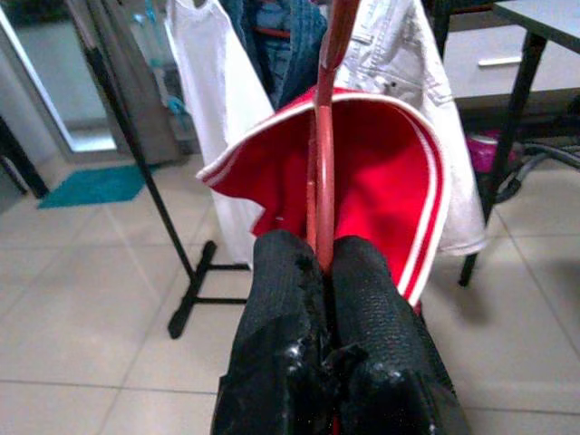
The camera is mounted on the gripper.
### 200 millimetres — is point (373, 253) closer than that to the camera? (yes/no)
Yes

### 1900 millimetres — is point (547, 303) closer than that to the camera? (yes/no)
Yes

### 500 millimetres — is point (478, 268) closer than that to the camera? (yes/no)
No

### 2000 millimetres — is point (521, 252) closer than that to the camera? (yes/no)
Yes

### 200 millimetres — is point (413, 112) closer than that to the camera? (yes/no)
Yes

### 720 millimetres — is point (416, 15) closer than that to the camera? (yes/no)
Yes

